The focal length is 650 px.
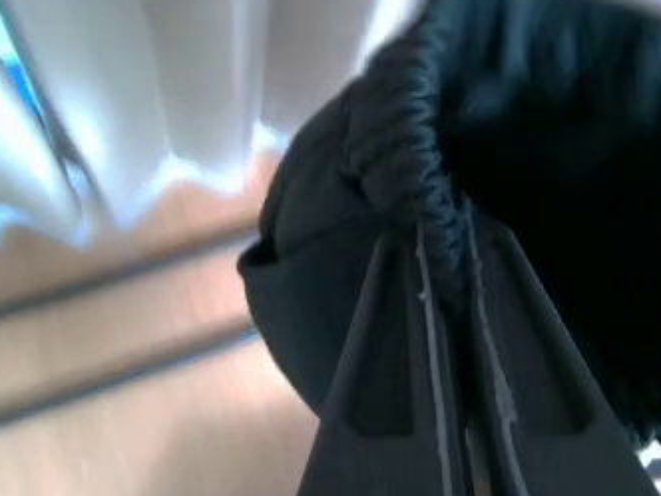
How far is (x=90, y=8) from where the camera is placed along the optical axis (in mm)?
716

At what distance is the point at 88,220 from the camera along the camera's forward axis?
114.1 centimetres

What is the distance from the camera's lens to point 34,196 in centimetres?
100.3

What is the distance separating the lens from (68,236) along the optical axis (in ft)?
3.736

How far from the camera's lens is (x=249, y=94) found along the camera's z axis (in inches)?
38.94

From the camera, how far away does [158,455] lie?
105.2cm

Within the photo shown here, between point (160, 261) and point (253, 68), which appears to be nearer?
point (253, 68)

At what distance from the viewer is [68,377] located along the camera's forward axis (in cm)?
107.7

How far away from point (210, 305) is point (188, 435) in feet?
0.716

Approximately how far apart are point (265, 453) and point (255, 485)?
0.052 meters

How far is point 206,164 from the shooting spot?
3.763 feet

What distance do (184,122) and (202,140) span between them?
0.047 meters

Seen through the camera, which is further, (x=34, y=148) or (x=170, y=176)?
(x=170, y=176)

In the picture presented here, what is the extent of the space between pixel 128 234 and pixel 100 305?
134 millimetres

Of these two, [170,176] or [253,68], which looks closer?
[253,68]

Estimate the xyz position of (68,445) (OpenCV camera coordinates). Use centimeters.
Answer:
(-40.2, 30.7, 104.2)

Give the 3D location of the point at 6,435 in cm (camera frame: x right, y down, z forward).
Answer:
(-49.0, 28.7, 103.5)

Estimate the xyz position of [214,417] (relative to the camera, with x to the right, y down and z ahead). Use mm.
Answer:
(-187, 278, 1081)

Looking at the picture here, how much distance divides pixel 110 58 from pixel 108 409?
0.555 m

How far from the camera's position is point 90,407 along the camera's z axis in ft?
3.493

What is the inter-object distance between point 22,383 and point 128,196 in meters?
0.338
